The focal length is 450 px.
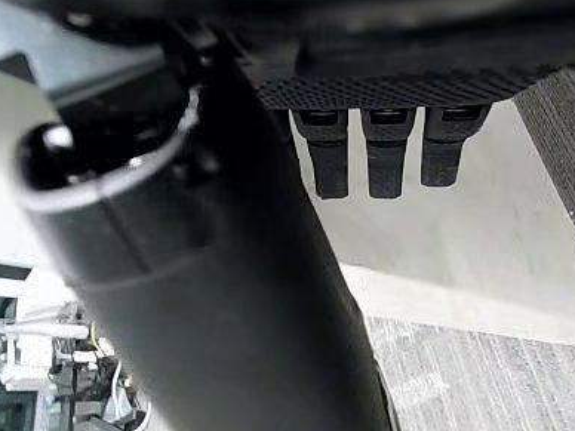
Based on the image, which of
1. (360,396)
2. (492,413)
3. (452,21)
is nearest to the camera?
(452,21)

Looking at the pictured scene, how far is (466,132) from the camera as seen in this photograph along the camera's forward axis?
4.70 inches

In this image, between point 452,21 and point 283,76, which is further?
point 283,76

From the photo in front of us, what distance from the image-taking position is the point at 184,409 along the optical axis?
0.208ft

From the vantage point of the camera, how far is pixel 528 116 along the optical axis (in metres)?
0.686

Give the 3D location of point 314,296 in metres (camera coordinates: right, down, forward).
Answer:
(0.004, 0.011, 0.062)

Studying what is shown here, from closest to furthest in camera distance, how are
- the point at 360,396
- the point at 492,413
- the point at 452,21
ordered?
1. the point at 452,21
2. the point at 360,396
3. the point at 492,413

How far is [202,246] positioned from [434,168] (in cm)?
11.6

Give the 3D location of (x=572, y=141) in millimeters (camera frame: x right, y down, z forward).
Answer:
(422, -111, 621)

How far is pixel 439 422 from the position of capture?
69.8cm

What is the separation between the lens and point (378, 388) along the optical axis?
78 mm

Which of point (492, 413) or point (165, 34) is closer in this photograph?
point (165, 34)

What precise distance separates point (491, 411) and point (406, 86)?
2.306ft

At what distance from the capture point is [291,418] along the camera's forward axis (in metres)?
0.063

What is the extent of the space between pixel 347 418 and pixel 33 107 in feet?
0.438

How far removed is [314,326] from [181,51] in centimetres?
3.8

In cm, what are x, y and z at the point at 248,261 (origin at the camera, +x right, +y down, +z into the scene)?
(-0.5, 0.6, 5.6)

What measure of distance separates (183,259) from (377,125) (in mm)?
88

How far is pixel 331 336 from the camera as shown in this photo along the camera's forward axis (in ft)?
0.211

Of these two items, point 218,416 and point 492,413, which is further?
point 492,413

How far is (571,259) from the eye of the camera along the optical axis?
0.500 metres

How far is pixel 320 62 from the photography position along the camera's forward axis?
6.2 cm

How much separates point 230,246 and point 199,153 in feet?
0.037
